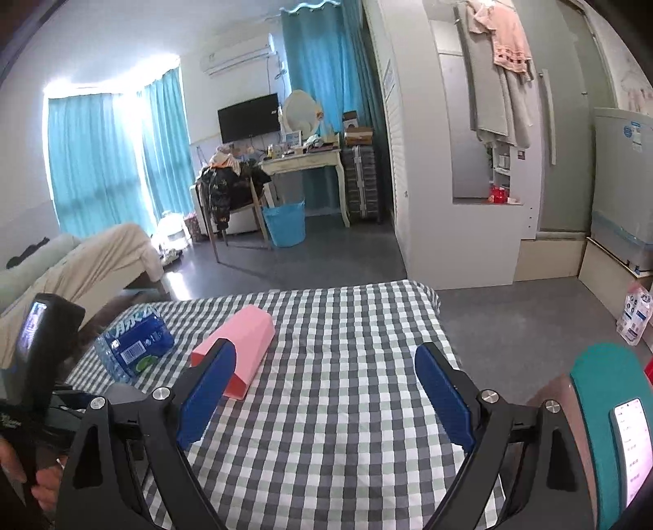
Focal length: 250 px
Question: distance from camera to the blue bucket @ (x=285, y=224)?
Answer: 6.4 feet

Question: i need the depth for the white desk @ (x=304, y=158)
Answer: 6.7 feet

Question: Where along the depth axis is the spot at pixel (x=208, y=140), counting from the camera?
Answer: 8.1 feet

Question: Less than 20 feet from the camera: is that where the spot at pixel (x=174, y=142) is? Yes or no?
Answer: yes

